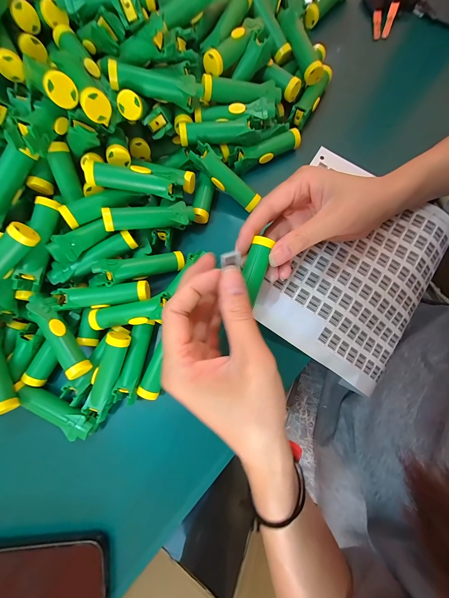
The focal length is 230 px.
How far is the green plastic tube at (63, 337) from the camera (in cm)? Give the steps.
Endpoints: (33, 295), (81, 376)
Physical size ≈ 8.3 cm
Size in the image = √((81 - 33)² + (376 - 295)²) = 94 px
Distance from the camera = focal length × physical size / size in the image = 230 × 8.3 / 94 = 20.3 cm
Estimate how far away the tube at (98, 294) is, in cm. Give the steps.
Endpoints: (58, 304), (150, 294)
Physical size ≈ 8.3 cm
Size in the image = √((150 - 58)² + (304 - 294)²) = 93 px
Distance from the camera = focal length × physical size / size in the image = 230 × 8.3 / 93 = 20.5 cm
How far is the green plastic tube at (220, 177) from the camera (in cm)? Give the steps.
Endpoints: (191, 150), (252, 211)
Physical size ≈ 8.6 cm
Size in the image = √((252 - 191)² + (211 - 150)²) = 86 px
Distance from the camera = focal length × physical size / size in the image = 230 × 8.6 / 86 = 23.0 cm
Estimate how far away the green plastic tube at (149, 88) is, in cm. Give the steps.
Endpoints: (107, 68), (202, 96)
Physical size ≈ 8.9 cm
Size in the image = √((202 - 107)² + (96 - 68)²) = 99 px
Distance from the camera = focal length × physical size / size in the image = 230 × 8.9 / 99 = 20.7 cm
